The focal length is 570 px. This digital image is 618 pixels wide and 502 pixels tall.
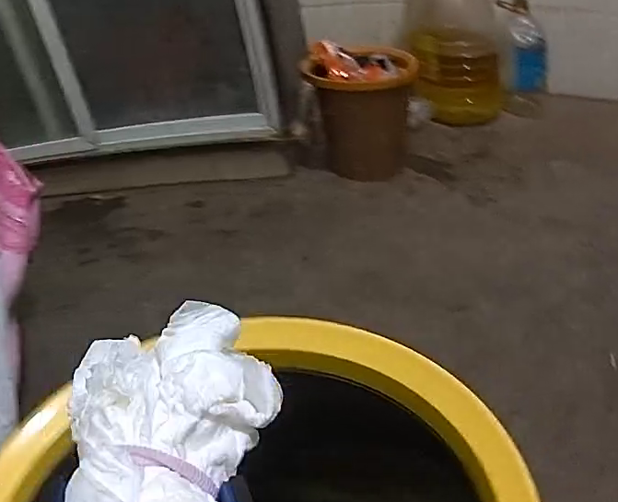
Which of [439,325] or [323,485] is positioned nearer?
[323,485]

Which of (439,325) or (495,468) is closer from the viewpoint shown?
(495,468)

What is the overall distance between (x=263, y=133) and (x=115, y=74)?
1.252 feet

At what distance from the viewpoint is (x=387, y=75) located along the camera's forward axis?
1241mm

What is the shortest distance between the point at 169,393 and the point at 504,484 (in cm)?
17.7

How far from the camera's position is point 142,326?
1034 millimetres

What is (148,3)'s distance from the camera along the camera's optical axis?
45.37 inches

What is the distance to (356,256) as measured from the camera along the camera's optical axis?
1140 mm

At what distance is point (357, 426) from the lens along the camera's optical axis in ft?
1.021

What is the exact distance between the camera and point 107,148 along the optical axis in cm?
136.2

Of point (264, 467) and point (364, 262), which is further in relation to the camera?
point (364, 262)

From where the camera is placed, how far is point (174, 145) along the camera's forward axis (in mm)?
1361

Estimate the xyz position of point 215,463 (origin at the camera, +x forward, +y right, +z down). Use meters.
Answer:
(0.115, -0.019, 0.046)

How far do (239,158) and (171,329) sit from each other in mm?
1279

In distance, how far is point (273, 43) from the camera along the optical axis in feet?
3.876

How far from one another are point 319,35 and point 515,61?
23.75 inches

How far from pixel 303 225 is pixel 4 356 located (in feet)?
2.883

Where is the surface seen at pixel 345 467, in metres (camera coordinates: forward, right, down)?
(0.328, 0.027, 0.129)

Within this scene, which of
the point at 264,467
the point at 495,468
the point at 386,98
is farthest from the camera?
the point at 386,98

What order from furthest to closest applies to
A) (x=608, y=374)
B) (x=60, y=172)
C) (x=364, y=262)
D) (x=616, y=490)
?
(x=60, y=172)
(x=364, y=262)
(x=608, y=374)
(x=616, y=490)

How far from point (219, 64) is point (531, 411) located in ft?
3.125

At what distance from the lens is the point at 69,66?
1.235m

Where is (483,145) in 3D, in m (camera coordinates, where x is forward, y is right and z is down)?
(1.472, 0.481, -0.292)
